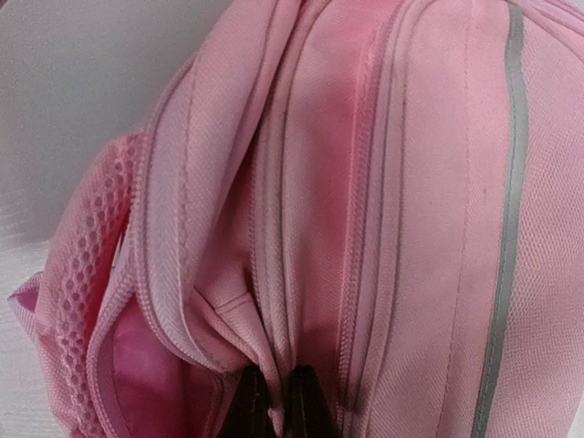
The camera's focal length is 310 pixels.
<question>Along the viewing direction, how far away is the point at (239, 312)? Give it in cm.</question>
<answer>8.7 cm</answer>
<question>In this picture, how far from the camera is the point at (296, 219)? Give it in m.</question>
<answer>0.091 m</answer>
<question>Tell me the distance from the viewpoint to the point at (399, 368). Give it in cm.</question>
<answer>9.2 cm</answer>
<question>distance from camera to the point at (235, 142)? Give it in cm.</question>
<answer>8.5 cm</answer>
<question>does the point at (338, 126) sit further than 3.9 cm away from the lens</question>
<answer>Yes</answer>
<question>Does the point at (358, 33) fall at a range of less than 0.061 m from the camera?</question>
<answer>No</answer>
